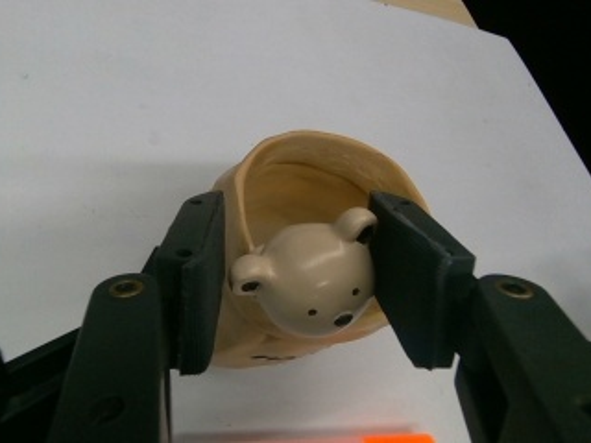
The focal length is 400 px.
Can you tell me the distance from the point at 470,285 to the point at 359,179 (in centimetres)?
8.2

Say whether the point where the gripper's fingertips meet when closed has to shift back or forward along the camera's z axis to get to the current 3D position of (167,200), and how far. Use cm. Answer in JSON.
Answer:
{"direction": "forward", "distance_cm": 7.4}

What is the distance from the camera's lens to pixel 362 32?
324mm

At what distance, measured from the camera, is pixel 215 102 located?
22.4cm

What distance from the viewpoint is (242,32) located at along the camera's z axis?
258 mm

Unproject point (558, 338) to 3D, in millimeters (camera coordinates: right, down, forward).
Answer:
(40, 18, 64)

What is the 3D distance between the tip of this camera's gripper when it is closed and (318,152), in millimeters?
36

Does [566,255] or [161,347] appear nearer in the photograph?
[161,347]

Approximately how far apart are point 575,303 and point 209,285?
32.7cm

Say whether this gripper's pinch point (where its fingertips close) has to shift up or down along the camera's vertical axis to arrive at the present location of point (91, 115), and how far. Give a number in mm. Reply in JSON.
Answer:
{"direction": "up", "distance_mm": 53}

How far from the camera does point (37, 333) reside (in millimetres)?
140

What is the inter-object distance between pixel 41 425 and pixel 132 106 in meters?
0.170

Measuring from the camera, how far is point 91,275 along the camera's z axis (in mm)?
157

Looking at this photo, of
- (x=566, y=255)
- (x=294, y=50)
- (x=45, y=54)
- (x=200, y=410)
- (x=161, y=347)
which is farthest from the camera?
(x=566, y=255)

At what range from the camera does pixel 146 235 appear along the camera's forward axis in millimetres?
175

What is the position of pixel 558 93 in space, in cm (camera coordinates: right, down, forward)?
(40.1, -19.7, 63.9)

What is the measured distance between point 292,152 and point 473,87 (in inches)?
12.18

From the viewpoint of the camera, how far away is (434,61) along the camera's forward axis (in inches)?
14.16

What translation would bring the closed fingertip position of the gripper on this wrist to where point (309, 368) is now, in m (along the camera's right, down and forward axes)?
(0.004, 0.066, 0.075)

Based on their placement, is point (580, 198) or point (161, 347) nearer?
point (161, 347)

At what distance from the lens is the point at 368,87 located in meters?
0.298

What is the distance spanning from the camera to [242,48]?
252mm

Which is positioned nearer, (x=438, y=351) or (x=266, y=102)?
(x=438, y=351)

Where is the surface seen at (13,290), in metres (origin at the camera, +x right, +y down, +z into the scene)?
(-0.105, 0.026, 0.142)

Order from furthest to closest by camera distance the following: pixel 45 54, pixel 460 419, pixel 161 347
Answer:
pixel 460 419 > pixel 45 54 > pixel 161 347

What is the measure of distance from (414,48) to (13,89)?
12.03 inches

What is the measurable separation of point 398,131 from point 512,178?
121mm
